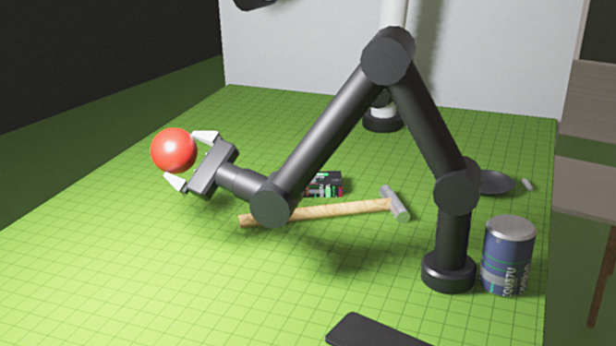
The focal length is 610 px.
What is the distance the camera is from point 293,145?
1490 millimetres

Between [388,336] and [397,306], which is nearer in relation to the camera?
[388,336]

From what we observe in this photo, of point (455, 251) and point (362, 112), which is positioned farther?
point (455, 251)

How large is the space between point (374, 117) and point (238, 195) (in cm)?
67.6

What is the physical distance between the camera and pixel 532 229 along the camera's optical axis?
3.011 feet

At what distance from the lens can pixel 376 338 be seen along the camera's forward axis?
855 mm

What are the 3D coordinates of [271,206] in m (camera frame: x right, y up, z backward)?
(-0.054, -0.050, -0.913)

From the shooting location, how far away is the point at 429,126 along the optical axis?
0.864 meters

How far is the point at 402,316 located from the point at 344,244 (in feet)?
0.700

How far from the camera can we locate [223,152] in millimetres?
999

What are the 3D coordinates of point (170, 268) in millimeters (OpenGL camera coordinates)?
(-233, -161, -1031)

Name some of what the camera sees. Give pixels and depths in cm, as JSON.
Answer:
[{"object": "hammer", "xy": [344, 209], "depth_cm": 116.4}, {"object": "can", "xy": [506, 255], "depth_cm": 91.1}]

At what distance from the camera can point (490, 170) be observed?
130.0 centimetres

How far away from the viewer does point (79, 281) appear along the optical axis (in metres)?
0.999

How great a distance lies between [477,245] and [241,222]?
427 millimetres

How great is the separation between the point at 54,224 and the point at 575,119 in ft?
6.353

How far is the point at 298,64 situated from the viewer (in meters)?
1.819

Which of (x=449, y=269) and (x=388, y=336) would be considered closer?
(x=388, y=336)
